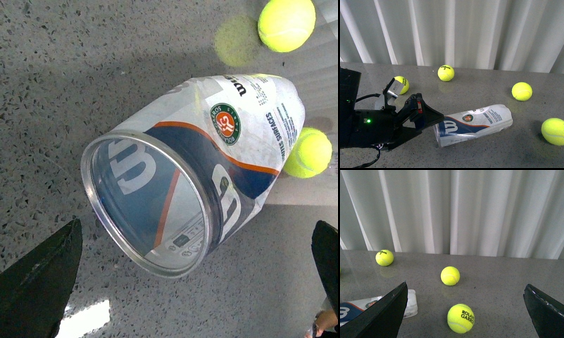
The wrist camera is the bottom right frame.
| straight-line distance the ball seen at (461,318) to the spot at (462,280) (cm) | 21.2 |
| foreground pick, the spot at (348,262) vs the ball seen at (461,318) | ball seen at (461,318) |
| the spot at (365,210) z-depth (cm) | 60.0 |
| the spot at (437,303) depth estimate (cm) | 43.1 |
| farther from lens, the spot at (545,309) or the spot at (459,265) | spot at (459,265) |
